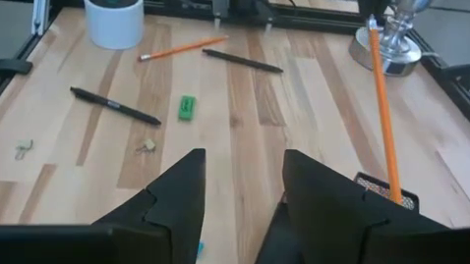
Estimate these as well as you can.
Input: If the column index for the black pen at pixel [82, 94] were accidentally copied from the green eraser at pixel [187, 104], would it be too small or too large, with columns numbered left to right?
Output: too large
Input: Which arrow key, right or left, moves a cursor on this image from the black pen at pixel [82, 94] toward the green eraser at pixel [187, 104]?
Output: right
